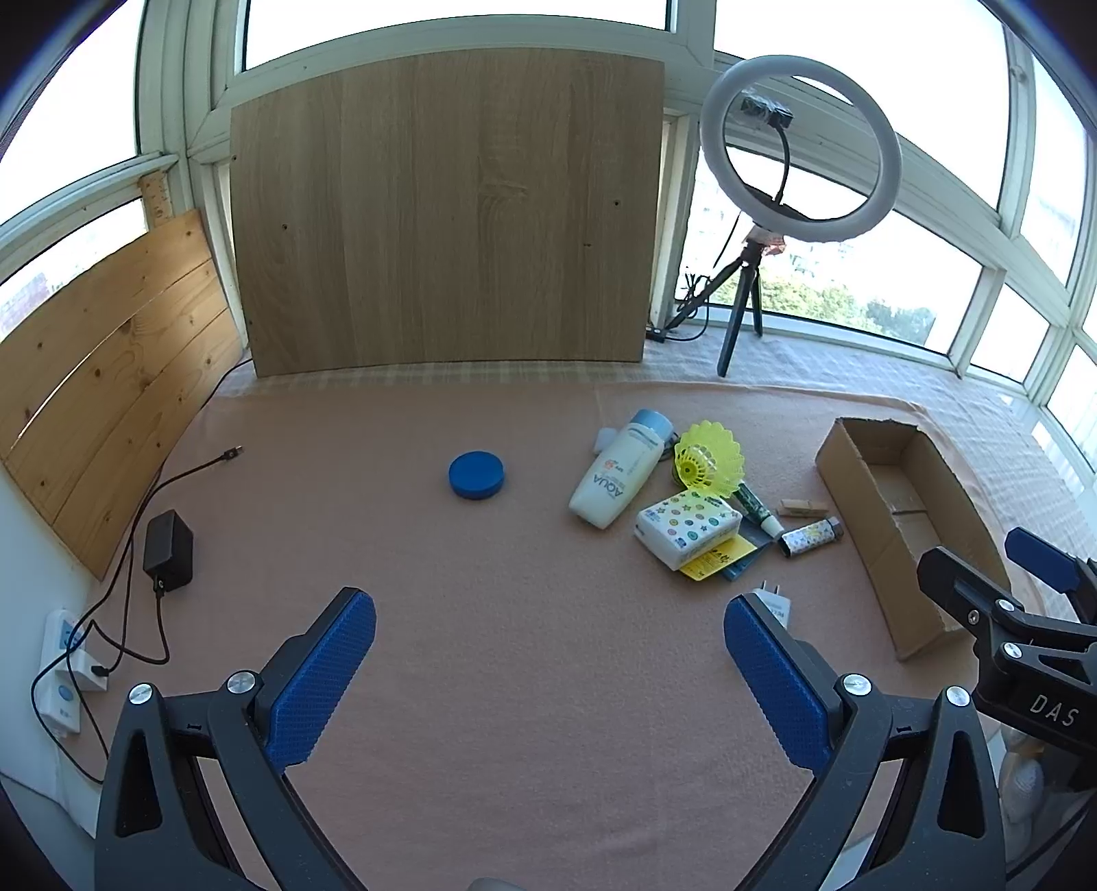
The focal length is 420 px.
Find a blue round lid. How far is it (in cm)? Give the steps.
Position in the image: (477, 475)
Opposite edges: (448, 475), (504, 475)
Span in pixels = 504 - 448 = 56 px
Actual span ≈ 4.9 cm
Distance = focal length × actual span / span in pixels = 420 × 4.9 / 56 = 36.8 cm
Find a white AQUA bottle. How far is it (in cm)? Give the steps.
Position in the image: (614, 473)
Opposite edges: (602, 451), (643, 482)
Span in pixels = √((643 - 602)² + (482 - 451)²) = 51 px
Actual span ≈ 4.5 cm
Distance = focal length × actual span / span in pixels = 420 × 4.5 / 51 = 37.1 cm
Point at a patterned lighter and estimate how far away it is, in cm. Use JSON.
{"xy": [811, 536], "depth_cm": 33.3}
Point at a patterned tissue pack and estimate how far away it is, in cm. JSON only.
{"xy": [688, 525], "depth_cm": 31.1}
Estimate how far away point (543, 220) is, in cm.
40.6
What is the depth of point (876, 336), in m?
0.726
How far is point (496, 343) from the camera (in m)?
0.487
